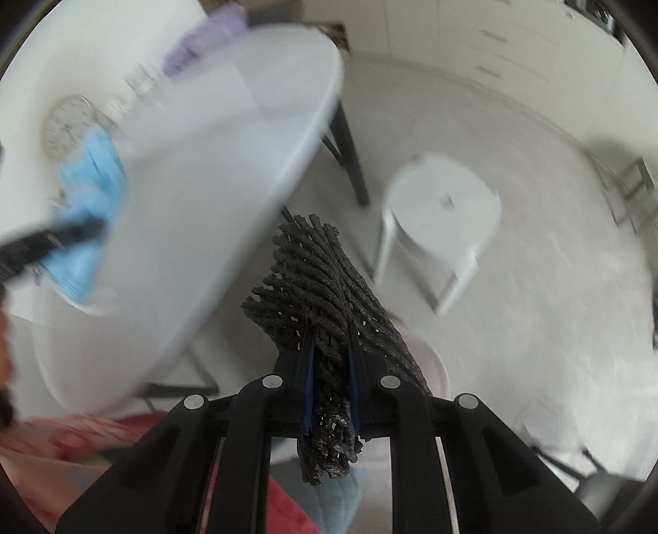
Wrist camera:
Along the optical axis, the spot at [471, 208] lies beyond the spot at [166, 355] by 30.5 centimetres.
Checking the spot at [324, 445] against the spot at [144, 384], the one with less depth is the spot at [324, 445].
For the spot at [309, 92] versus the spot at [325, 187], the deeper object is the spot at [325, 187].
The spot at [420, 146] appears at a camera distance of 111.3 centimetres.
